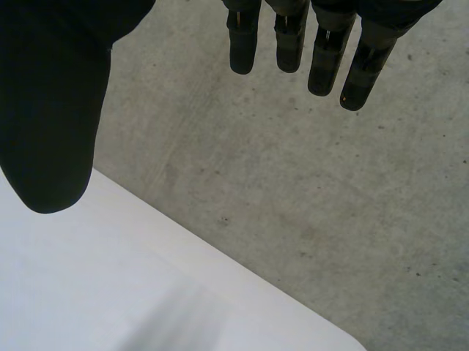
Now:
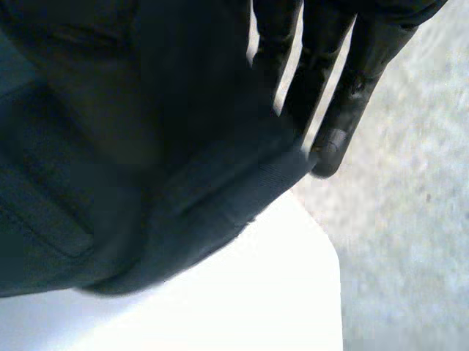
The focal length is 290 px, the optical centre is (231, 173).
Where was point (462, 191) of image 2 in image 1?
[440, 261]
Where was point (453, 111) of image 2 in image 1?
[401, 204]
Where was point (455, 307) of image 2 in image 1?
out of view
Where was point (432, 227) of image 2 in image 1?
[433, 297]
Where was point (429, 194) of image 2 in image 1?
[416, 271]
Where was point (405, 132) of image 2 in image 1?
[375, 229]
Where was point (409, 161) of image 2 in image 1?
[388, 249]
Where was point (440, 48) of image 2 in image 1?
[371, 165]
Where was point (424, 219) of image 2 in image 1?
[423, 292]
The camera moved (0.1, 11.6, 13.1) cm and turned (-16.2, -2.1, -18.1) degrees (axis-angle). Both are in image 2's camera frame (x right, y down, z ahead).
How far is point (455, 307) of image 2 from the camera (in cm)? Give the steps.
Same point in image 1: out of view, so can't triangulate
Depth by eye ≈ 58.6 cm
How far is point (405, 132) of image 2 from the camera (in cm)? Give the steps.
Same point in image 1: (375, 229)
Lens distortion: small
Without the rotation = (375, 229) rotated by (16.2, 2.1, 18.1) degrees = (371, 191)
Shift in y = 191 − 132 = 59 px
Pixels from centre = 191 − 173 = 18 px
Depth = (focal length × move down − pixels from centre × move ahead) ÷ shift = (290 × 11.6 − 18 × 13.1) ÷ 59 = (3364 − 235.8) ÷ 59 = 3128.2 ÷ 59 = 53.0 cm
